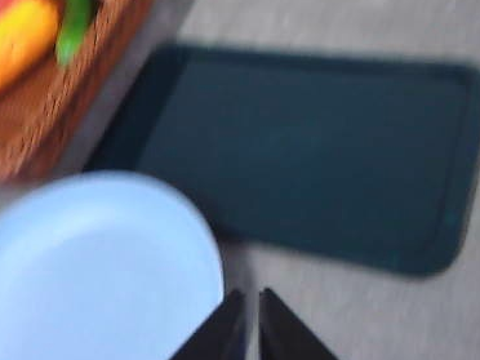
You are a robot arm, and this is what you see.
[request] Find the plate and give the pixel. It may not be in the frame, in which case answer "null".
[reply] (72, 311)
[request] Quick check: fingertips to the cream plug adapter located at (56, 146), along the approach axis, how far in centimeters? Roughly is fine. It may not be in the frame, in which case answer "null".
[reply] null
